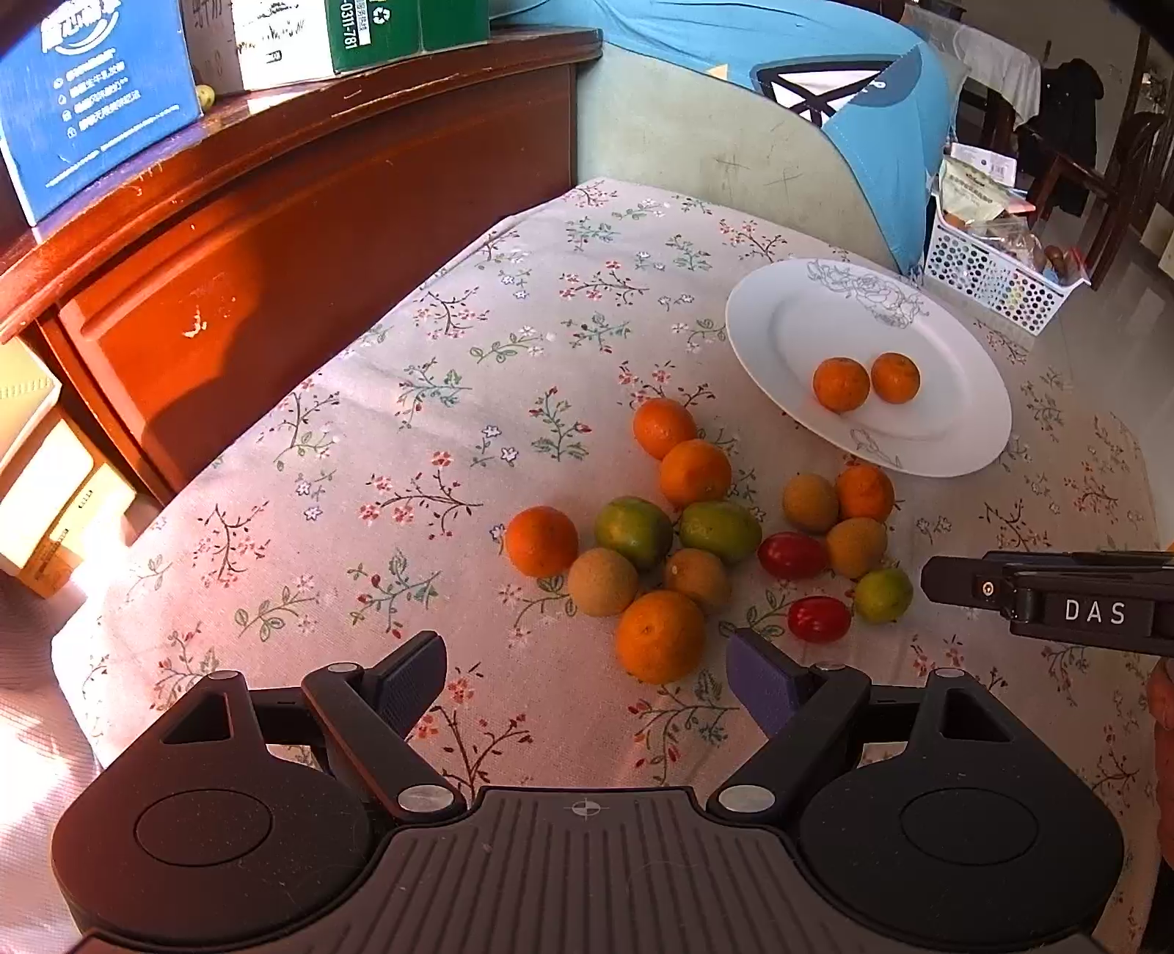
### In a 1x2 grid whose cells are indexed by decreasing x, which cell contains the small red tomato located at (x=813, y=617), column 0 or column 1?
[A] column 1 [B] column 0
[B] column 0

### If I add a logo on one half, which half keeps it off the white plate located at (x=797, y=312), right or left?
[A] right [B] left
[B] left

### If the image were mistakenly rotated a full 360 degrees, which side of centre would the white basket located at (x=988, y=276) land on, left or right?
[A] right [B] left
[A] right

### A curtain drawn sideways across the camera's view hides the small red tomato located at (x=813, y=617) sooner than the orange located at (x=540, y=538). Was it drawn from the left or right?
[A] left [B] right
[B] right

